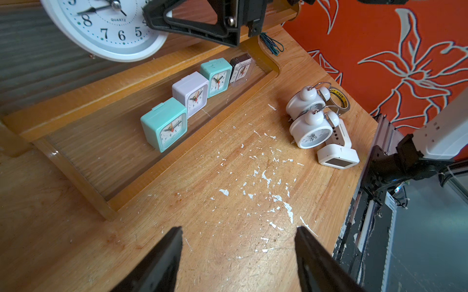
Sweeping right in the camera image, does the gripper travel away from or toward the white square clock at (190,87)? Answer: away from
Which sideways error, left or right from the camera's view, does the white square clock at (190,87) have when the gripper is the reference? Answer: left
